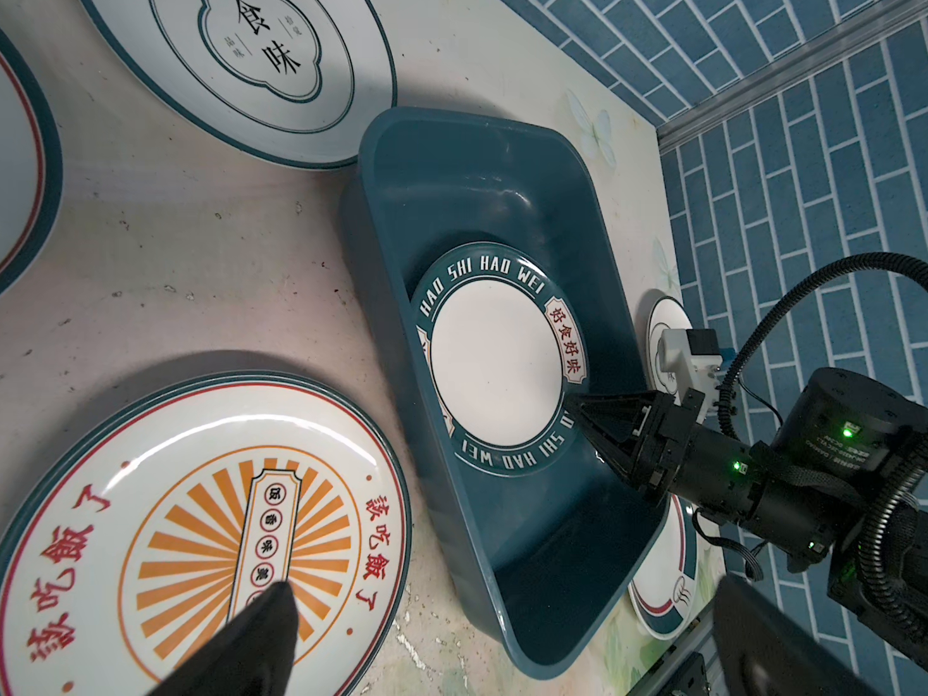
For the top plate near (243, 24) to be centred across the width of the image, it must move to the right.
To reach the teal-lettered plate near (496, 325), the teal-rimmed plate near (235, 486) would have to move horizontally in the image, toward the right.
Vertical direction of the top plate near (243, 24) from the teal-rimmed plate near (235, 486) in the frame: up
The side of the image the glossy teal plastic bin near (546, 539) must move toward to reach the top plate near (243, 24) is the left.
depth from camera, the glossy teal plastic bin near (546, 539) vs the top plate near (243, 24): farther
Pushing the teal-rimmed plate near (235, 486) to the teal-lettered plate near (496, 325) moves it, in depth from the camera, farther
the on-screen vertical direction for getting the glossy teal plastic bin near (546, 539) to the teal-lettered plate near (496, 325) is up
